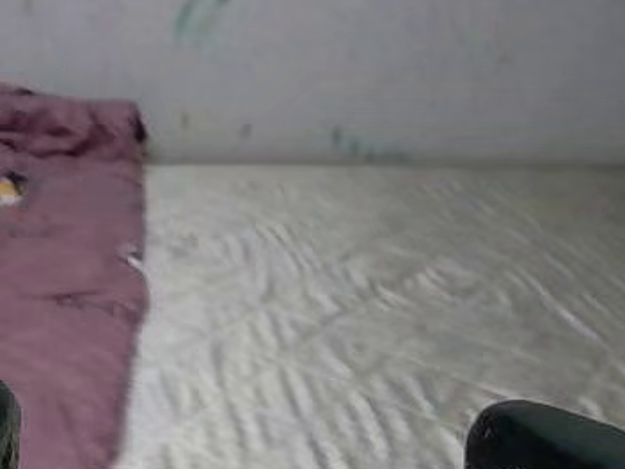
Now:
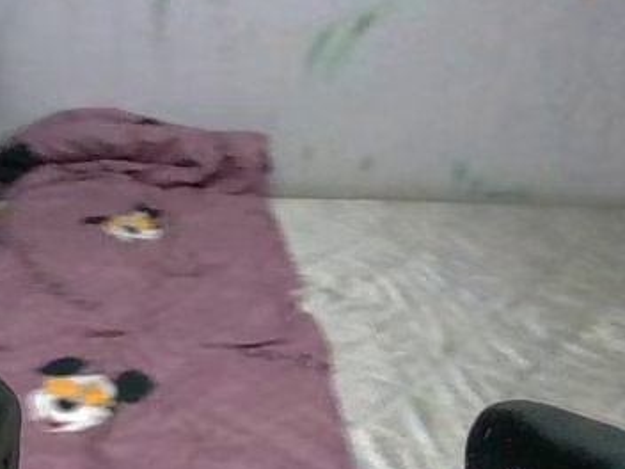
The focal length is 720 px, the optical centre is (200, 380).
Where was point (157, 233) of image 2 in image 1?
[16, 198]
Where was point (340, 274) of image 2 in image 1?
[190, 233]
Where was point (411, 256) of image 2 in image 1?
[266, 215]
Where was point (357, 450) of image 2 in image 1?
[143, 386]
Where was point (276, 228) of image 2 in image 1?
[138, 192]
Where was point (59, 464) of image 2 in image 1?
out of view
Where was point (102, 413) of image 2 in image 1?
out of view
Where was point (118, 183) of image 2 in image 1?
out of view
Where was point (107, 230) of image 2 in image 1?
out of view
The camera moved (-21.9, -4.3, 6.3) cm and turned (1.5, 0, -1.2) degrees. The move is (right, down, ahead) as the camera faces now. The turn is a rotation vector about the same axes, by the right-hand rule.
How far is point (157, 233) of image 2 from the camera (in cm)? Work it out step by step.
Same point in image 1: (16, 198)
Lens distortion: small
Corrected for the turn = (16, 198) rotated by (-1.5, 0, 1.2) degrees = (21, 214)
Disparity in x = 21 - 157 = -136 px
Pixels from centre = 21 - 200 = -179 px
Depth = (focal length * move right - pixels from centre * move ahead) / disparity = (720 * (-21.9) - (-179) * 6.3) / (-136) = (-15768 - (-1127.7)) / (-136) = -14640.3 / (-136) = 107.6 cm
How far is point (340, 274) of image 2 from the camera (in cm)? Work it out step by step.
Same point in image 1: (190, 233)
Lens distortion: small
Corrected for the turn = (190, 233) rotated by (-1.5, 0, 1.2) degrees = (193, 252)
Disparity in x = 193 - 340 = -147 px
Pixels from centre = 193 - 200 = -7 px
Depth = (focal length * move right - pixels from centre * move ahead) / disparity = (720 * (-21.9) - (-7) * 6.3) / (-147) = (-15768 - (-44.1)) / (-147) = -15723.9 / (-147) = 107.0 cm
